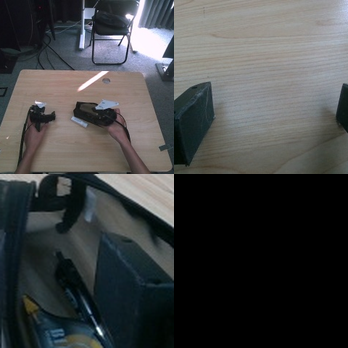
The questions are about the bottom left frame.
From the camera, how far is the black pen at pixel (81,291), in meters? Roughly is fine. 0.19 meters
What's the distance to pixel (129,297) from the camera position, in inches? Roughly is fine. 3 inches
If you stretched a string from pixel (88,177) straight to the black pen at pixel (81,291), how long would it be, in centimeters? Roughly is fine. 7 centimeters
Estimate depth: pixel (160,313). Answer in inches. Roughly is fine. 3 inches
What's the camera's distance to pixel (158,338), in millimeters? 86 millimeters
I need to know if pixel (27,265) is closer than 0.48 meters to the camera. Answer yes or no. yes
